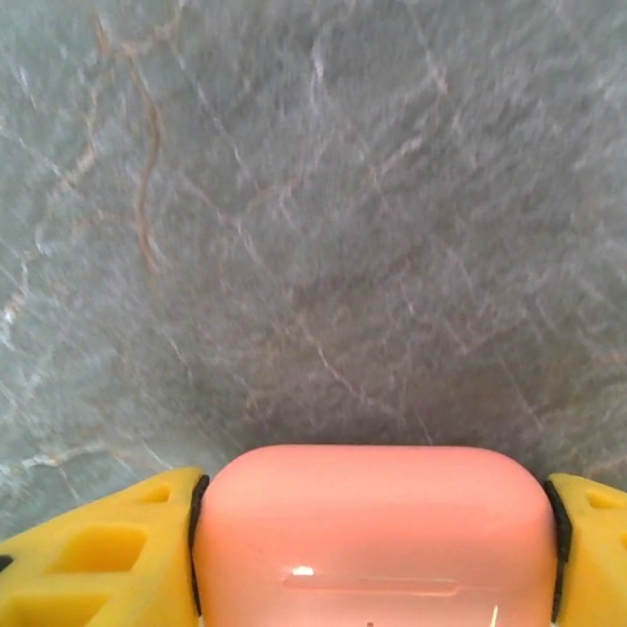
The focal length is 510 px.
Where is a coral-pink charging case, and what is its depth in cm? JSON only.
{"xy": [318, 536], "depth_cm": 7.6}
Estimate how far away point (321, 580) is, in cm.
7.7
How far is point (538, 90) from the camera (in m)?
0.077
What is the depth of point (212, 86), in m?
0.086
